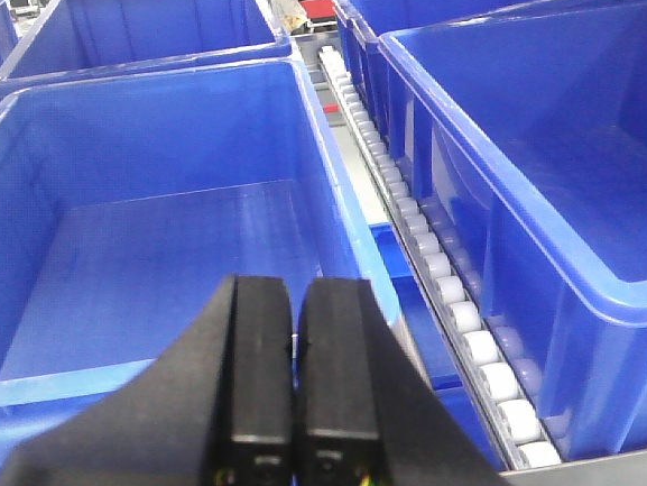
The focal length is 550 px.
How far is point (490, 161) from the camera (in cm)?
40.1
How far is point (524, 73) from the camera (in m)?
0.698
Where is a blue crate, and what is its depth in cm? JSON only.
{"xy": [201, 20], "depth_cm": 105.9}
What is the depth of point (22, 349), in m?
0.505
